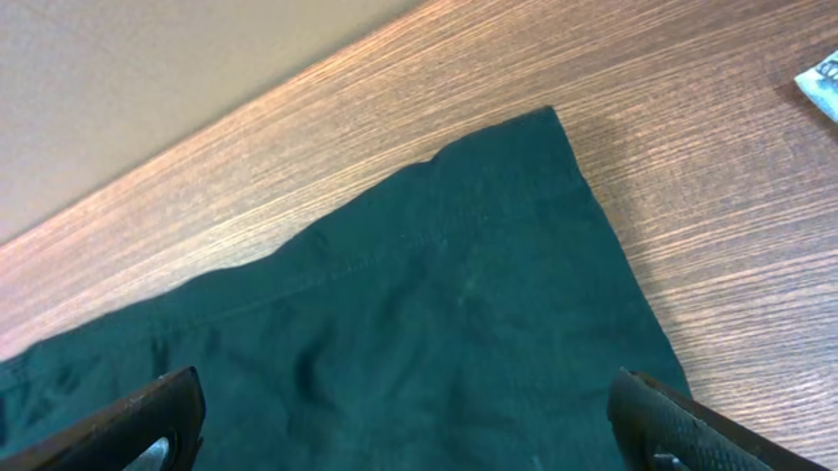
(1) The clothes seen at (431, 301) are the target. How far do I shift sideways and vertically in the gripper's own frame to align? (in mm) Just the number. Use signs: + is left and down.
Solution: [-9, 63]
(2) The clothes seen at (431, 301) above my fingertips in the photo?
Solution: yes
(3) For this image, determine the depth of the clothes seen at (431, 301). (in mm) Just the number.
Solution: 239
